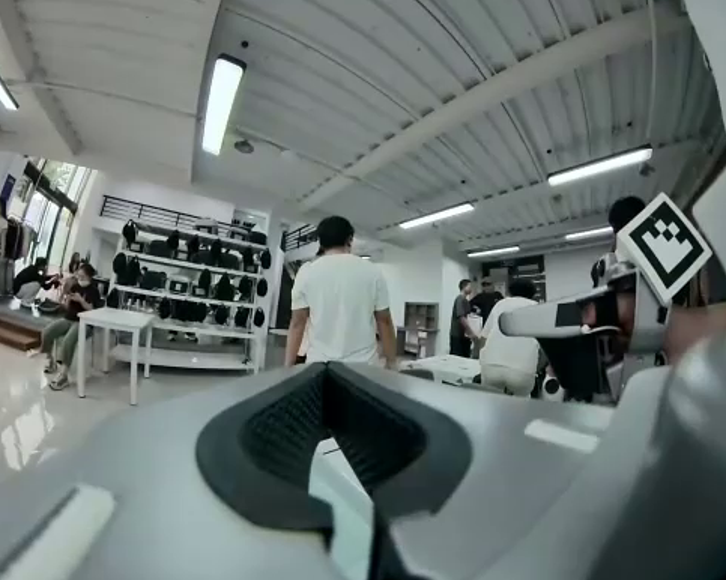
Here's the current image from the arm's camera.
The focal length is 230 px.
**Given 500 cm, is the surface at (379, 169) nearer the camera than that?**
yep

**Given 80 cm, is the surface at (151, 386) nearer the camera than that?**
nope

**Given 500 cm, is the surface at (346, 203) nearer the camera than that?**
yep

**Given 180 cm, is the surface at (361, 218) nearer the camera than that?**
nope

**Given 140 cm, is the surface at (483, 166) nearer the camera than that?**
nope

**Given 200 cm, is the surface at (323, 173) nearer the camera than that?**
nope

